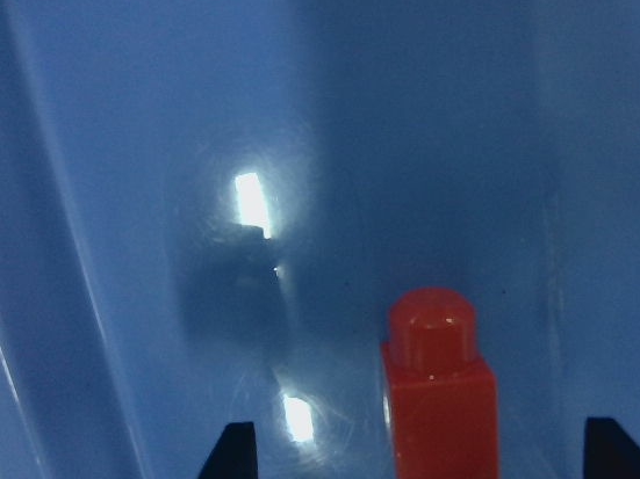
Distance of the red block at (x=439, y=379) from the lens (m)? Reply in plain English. Close to 0.159 m.
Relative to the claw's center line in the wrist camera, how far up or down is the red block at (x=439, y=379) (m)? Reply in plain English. Nudge it 0.016 m up.
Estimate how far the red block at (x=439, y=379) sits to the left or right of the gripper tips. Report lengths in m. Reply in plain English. 0.007 m to the right or so.
